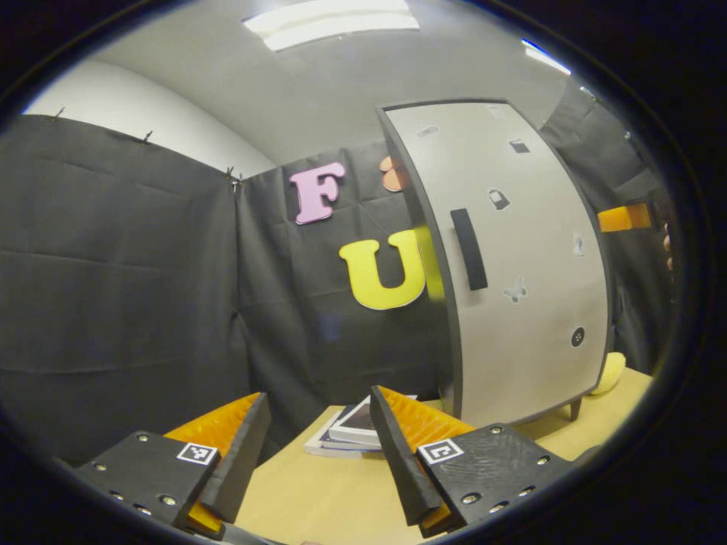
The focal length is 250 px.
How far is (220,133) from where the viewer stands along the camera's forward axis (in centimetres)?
171.3

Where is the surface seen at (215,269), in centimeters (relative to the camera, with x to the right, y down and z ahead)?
(-67.9, -1.5, 96.5)

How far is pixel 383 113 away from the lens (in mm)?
503

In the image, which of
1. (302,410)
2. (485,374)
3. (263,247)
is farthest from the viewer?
(263,247)

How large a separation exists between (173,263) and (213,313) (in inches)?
11.90

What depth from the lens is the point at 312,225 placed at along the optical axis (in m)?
1.123

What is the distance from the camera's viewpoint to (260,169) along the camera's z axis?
2295 millimetres

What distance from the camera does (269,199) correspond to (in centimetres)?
119.6

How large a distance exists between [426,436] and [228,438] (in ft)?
0.303

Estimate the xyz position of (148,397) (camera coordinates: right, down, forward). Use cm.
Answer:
(-69.6, 49.6, 46.0)

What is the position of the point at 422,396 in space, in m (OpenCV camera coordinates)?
(0.278, 0.592, 0.894)

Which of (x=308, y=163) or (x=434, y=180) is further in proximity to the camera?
(x=308, y=163)

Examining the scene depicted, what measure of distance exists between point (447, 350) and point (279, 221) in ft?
3.379

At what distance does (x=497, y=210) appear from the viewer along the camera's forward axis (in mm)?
399

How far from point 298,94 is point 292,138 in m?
0.745

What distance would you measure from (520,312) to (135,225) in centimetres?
121.1

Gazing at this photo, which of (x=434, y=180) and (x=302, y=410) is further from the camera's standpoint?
(x=302, y=410)

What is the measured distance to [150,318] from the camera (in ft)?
1.942

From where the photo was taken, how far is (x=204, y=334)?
0.803m

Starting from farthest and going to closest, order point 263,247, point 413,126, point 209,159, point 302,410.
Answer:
1. point 209,159
2. point 263,247
3. point 302,410
4. point 413,126

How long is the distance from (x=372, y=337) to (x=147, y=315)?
89.0 cm

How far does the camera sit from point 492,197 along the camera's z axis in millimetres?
403

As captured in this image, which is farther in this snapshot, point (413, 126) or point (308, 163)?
point (308, 163)
